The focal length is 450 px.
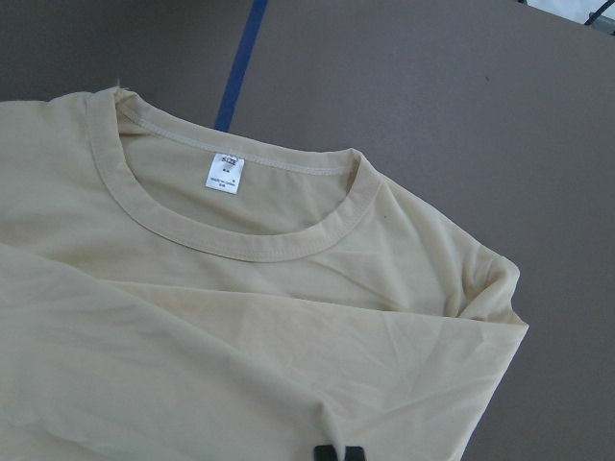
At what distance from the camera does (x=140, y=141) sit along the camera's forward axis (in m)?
0.296

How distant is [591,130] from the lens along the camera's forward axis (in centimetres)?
35.9

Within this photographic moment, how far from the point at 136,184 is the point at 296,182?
10.5 centimetres

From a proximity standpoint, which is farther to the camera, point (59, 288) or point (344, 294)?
point (344, 294)

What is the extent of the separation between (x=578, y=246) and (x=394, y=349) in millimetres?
166

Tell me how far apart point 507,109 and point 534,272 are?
0.421 ft

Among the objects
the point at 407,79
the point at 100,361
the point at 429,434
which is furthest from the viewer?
the point at 407,79

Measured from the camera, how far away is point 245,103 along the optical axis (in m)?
0.314

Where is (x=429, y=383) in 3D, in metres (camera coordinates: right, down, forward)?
(0.080, 0.099, 0.294)

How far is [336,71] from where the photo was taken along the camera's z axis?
330mm

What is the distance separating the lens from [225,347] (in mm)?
229

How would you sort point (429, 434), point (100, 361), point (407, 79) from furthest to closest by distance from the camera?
point (407, 79)
point (429, 434)
point (100, 361)

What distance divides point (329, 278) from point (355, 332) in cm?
4.0

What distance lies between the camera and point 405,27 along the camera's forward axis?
34.8 cm

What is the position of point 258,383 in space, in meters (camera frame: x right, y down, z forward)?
(-0.025, 0.075, 0.223)

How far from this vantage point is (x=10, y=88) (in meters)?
0.288

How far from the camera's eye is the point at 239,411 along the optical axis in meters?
0.224

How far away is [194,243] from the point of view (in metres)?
0.289

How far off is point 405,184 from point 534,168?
0.106 meters

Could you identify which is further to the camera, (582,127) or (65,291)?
(582,127)

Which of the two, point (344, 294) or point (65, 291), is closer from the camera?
point (65, 291)

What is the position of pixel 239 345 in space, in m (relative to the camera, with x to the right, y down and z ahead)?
(-0.043, 0.070, 0.281)

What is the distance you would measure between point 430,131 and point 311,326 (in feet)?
0.555
